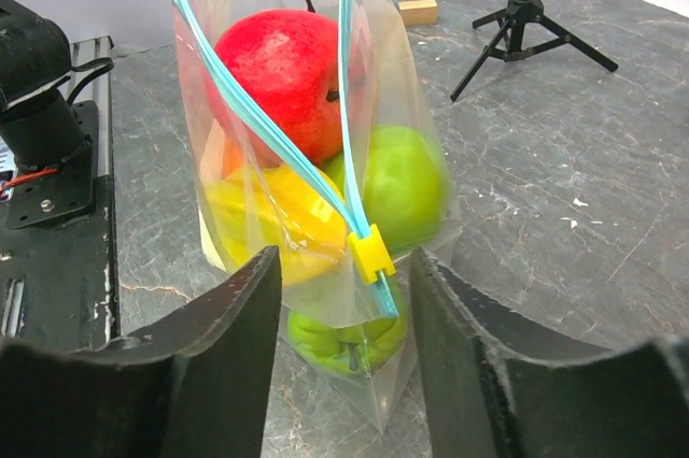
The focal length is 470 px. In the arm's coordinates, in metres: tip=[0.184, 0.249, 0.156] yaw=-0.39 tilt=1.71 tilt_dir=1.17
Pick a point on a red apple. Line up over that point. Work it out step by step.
Red apple: at (277, 46)
Going straight down, the gripper lands at: (364, 436)
Gap right in the picture ≈ -0.029 m
Gap up in the picture ≈ 0.102 m
Picture right, in the arm's axes = (cos(yaw), sin(yaw)) = (cos(-0.39), sin(-0.39)) = (0.925, -0.380)
Picture up, in the arm's axes = (-sin(yaw), cos(yaw)) = (0.380, 0.925)
Move = gap right × picture right + gap up × picture up = -0.029 × (0.925, -0.380) + 0.102 × (0.380, 0.925) = (0.012, 0.105) m
New position = tip + move = (0.184, 0.249) + (0.012, 0.105) = (0.196, 0.354) m
Distance to move = √(0.012² + 0.105²) = 0.106 m
Already lined up (within 0.02 m)? 0.106 ≥ 0.02, so no
